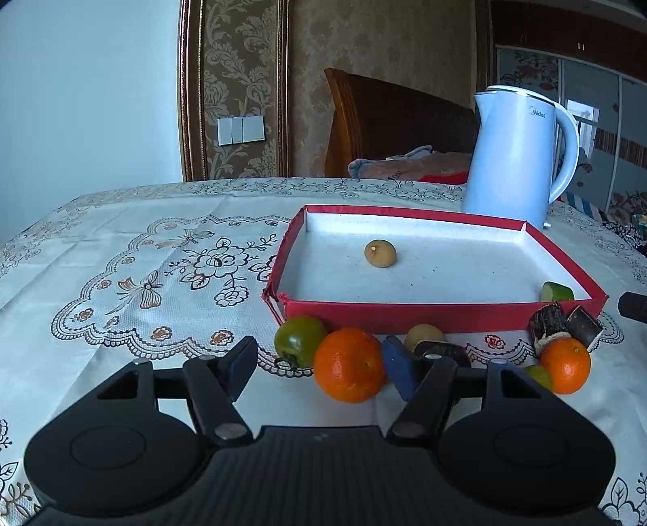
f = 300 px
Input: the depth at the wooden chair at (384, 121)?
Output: 1315 millimeters
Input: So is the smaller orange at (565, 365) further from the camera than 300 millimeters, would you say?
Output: no
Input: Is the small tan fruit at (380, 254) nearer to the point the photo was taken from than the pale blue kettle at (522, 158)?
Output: yes
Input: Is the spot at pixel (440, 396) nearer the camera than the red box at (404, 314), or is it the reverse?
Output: the spot at pixel (440, 396)
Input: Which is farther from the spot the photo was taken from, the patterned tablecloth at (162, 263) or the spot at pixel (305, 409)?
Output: the patterned tablecloth at (162, 263)
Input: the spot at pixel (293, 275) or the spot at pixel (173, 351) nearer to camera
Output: the spot at pixel (173, 351)
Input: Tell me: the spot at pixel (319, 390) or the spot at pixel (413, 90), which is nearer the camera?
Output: the spot at pixel (319, 390)
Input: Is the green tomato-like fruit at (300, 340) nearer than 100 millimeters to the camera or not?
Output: no
